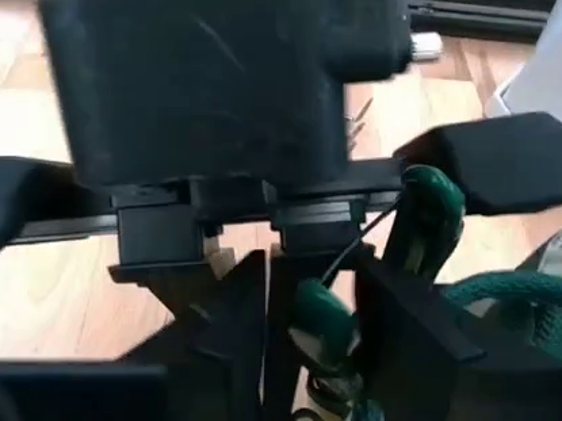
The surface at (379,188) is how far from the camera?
122 mm
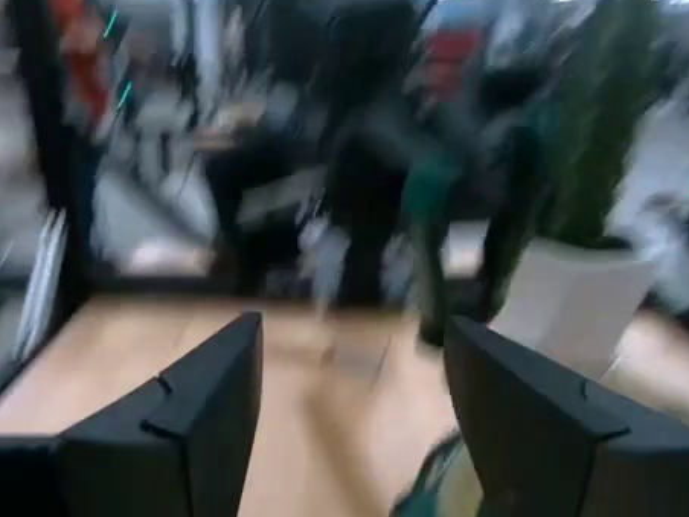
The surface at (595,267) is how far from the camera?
414 mm
